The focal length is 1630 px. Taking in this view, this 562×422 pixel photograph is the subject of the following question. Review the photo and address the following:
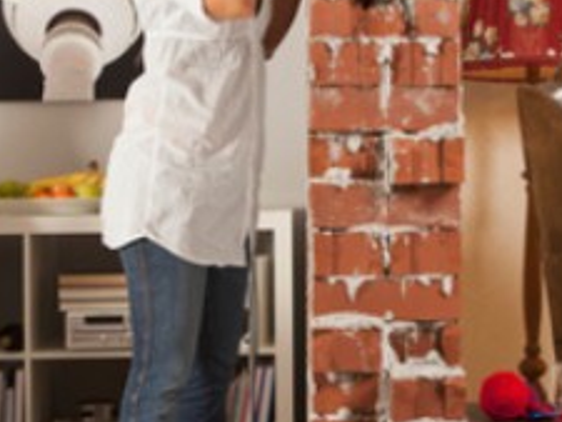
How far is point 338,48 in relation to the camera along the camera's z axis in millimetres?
2084

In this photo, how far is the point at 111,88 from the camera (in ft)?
15.4

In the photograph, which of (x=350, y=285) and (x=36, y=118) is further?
(x=36, y=118)

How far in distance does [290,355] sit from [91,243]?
80cm

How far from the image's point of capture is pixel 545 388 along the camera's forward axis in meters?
4.30

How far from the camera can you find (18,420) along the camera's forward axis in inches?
171

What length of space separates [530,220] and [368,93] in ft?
6.41

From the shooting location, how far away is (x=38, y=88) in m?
4.71

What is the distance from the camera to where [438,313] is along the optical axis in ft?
6.88

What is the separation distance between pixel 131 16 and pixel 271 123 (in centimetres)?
50

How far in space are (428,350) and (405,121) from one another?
0.30 meters

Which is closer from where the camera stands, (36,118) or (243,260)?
(243,260)

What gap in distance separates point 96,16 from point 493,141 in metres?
1.18

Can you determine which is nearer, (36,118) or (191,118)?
(191,118)

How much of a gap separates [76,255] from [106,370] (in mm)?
338

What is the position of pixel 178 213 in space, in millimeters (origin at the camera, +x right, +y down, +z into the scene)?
(-188, 4, 3021)

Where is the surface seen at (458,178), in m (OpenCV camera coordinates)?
(0.23, -0.04, 2.08)

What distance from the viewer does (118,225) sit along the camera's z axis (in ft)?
10.1

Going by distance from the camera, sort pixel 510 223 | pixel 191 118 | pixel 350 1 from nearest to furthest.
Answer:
pixel 350 1 < pixel 191 118 < pixel 510 223

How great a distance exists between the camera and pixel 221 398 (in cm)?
323

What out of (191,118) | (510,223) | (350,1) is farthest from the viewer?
(510,223)

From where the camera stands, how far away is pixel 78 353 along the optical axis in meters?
4.26

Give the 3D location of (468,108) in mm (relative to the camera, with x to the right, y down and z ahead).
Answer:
(525, -287, 4543)
